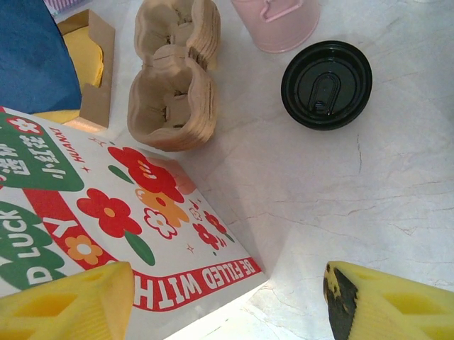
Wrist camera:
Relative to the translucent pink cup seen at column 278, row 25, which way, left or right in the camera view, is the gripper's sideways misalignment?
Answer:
left
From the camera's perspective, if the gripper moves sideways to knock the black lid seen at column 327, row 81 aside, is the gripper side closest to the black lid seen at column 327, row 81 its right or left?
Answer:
right
